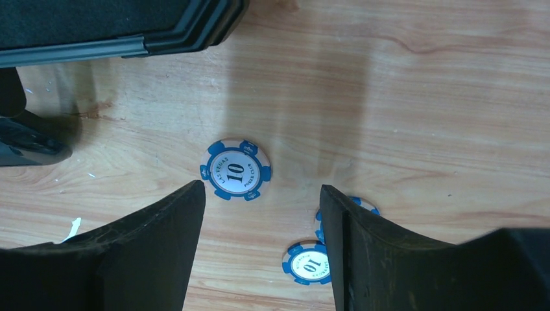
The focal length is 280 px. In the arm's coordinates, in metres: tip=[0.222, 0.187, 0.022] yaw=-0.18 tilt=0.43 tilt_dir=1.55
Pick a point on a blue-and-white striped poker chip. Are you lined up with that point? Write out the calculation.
Blue-and-white striped poker chip: at (235, 166)
Where the gripper would land: (262, 178)
Error right in the picture ≈ -0.016 m
Error up in the picture ≈ 0.007 m
Picture right, in the arm's axes = (cos(yaw), sin(yaw)) = (cos(-0.18), sin(-0.18)) = (0.984, -0.179)
Picture up, in the arm's axes = (-sin(yaw), cos(yaw)) = (0.179, 0.984)
Move = error right × picture right + error up × picture up = -0.016 × (0.984, -0.179) + 0.007 × (0.179, 0.984) = (-0.014, 0.010) m
Goal = tip + move = (0.222, 0.187) + (-0.014, 0.010) = (0.208, 0.197) m
Length of the move = √((-0.014)² + 0.010²) = 0.017 m
Lined up (within 0.02 m)? 0.017 < 0.02, so yes
